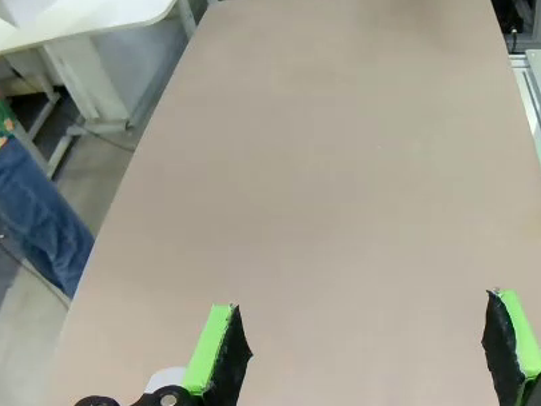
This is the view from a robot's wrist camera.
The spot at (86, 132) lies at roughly 235.2 centimeters from the camera.
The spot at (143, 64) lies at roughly 233.8 centimeters from the camera.
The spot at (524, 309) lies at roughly 46.0 centimeters from the camera.
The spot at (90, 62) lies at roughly 202.7 centimeters from the camera.
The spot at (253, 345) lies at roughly 51.2 centimeters from the camera.
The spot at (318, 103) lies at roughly 73.5 centimeters from the camera.
